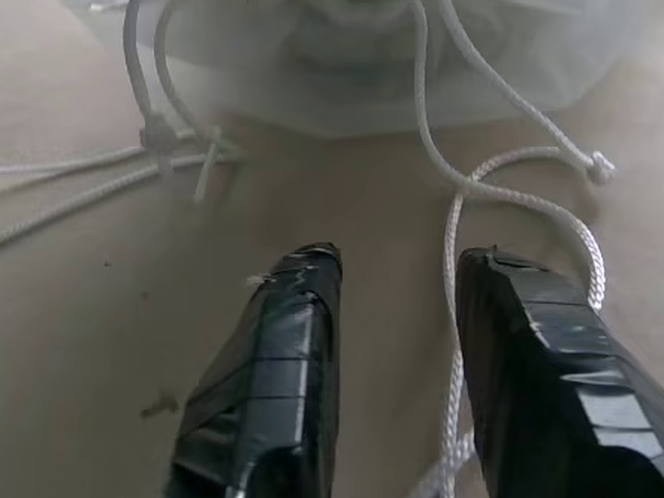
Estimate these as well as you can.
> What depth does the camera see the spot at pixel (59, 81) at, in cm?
Approximately 30.2 cm
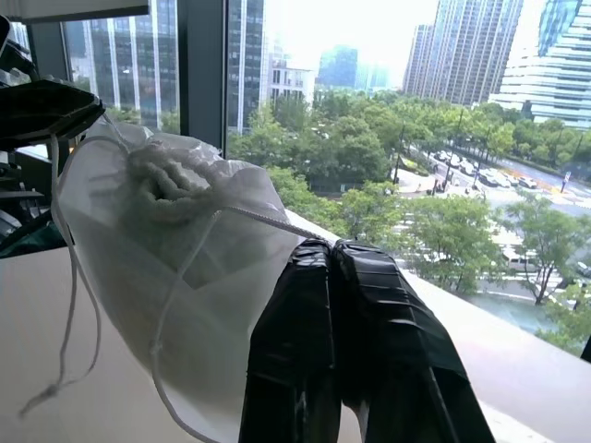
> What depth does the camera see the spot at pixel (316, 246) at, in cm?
Approximately 8.9 cm
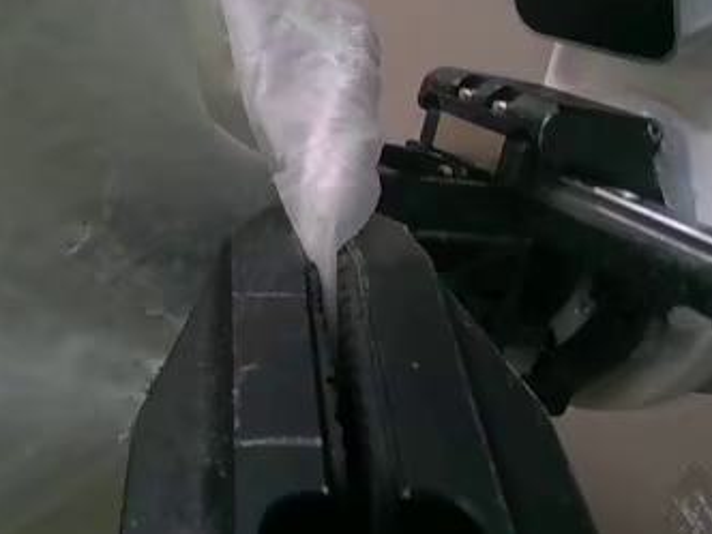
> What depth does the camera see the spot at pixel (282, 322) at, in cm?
Approximately 7.1 cm
